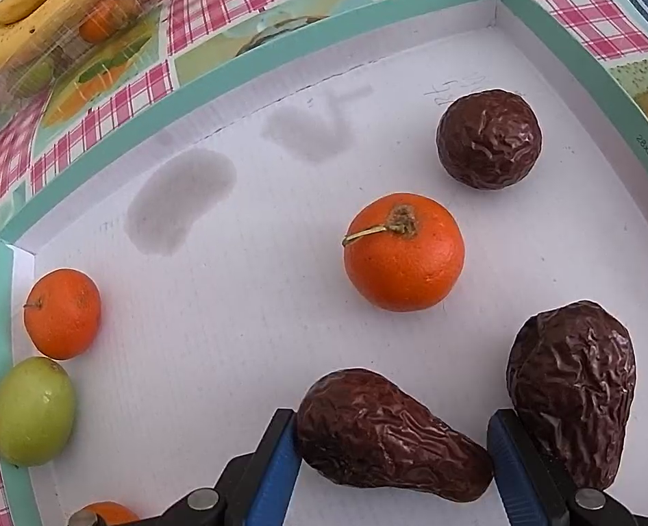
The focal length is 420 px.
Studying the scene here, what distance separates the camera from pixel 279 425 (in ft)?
0.337

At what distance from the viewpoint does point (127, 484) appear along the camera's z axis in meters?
0.142

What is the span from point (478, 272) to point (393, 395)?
0.054m

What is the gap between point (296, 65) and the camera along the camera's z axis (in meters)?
0.175

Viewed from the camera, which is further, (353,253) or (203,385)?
(203,385)

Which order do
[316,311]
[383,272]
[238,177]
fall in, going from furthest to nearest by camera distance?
[238,177], [316,311], [383,272]

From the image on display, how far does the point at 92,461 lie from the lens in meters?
0.151

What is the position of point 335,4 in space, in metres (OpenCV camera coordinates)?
(0.001, -0.144, 0.202)

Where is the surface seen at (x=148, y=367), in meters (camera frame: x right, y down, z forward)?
(-0.073, 0.040, 0.157)

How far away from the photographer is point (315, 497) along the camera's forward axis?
0.399ft

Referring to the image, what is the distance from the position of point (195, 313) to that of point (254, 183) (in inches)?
2.26

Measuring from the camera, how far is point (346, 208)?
155 millimetres

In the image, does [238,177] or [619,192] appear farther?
[238,177]

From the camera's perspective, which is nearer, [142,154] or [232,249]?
[232,249]

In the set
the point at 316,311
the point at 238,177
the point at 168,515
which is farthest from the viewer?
the point at 238,177

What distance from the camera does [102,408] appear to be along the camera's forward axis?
157 mm

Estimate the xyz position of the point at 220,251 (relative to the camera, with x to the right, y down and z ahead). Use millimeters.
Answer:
(-42, -5, 165)

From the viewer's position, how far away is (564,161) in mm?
138

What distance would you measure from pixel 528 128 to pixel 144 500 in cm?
19.5

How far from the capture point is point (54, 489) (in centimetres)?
15.2

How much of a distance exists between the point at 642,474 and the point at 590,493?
0.061m

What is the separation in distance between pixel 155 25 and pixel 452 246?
0.897 ft

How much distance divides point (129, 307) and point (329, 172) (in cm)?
10.3
